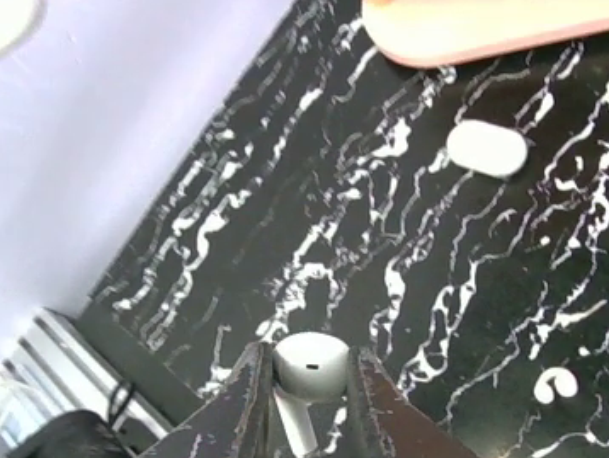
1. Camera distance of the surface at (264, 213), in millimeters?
651 millimeters
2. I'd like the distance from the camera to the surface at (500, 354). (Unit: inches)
18.5 inches
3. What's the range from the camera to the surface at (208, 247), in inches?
26.3 inches
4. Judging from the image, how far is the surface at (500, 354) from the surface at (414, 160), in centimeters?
19.6 centimeters
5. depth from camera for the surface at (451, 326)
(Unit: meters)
0.500 meters
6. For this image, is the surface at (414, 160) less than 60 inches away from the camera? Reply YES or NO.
YES
